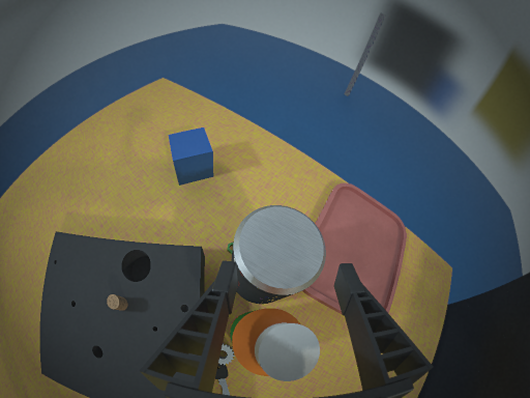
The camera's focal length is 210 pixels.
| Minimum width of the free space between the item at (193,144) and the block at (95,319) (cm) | 11 cm |
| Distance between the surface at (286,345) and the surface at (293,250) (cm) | 8 cm |
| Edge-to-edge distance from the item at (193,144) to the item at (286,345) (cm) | 20 cm |
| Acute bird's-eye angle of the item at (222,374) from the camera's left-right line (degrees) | 77 deg |
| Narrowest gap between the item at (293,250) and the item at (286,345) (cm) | 1 cm |
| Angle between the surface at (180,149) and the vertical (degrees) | 90 deg |
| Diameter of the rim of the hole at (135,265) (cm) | 4 cm |
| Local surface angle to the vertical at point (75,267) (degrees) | 90 deg |
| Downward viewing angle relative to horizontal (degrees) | 56 deg |
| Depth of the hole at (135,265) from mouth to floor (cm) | 3 cm |
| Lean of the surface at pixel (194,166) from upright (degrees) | 0 deg |
